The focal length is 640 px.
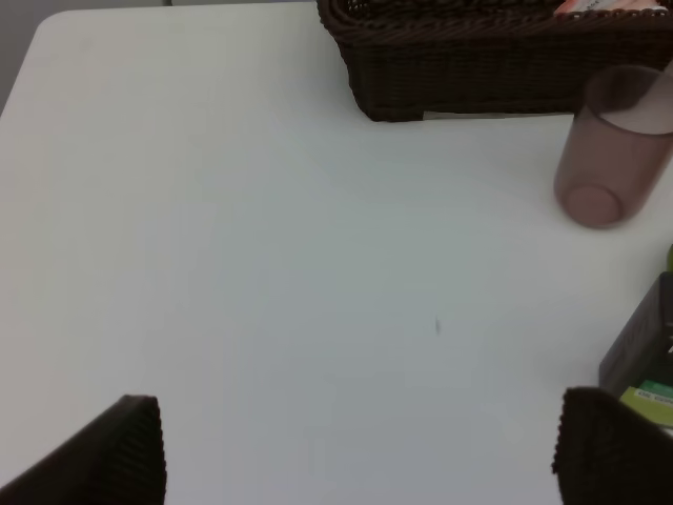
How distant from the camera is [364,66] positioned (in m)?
0.507

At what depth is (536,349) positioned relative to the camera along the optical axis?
43.3 cm

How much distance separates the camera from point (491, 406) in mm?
407

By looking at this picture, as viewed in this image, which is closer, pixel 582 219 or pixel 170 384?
pixel 170 384

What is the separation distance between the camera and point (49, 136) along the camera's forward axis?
57.7cm

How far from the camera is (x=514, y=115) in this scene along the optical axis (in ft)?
1.879

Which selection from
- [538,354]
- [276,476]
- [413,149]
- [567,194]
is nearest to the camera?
[276,476]

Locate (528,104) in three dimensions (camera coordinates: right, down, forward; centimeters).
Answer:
(16.6, -12.3, 55.2)

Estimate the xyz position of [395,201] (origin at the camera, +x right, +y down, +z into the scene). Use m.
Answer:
(0.049, -0.038, 0.520)

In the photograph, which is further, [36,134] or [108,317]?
[36,134]

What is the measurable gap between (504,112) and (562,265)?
0.527 feet

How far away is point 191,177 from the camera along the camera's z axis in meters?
0.542

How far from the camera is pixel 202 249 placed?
0.492 metres

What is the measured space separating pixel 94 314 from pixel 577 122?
36.6 centimetres

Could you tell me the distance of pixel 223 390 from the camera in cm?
41.7

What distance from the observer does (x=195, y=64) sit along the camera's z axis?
64.1 cm

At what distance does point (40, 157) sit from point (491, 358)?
1.354 feet

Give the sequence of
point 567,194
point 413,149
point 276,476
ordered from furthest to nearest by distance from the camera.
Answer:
point 413,149
point 567,194
point 276,476

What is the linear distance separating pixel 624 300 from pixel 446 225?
13.7 centimetres

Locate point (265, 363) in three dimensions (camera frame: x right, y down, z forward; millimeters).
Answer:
(-47, 77, 429)

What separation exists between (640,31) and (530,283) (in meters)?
0.201

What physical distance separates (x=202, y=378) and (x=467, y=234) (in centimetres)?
22.6

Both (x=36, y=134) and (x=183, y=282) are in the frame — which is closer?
(x=183, y=282)
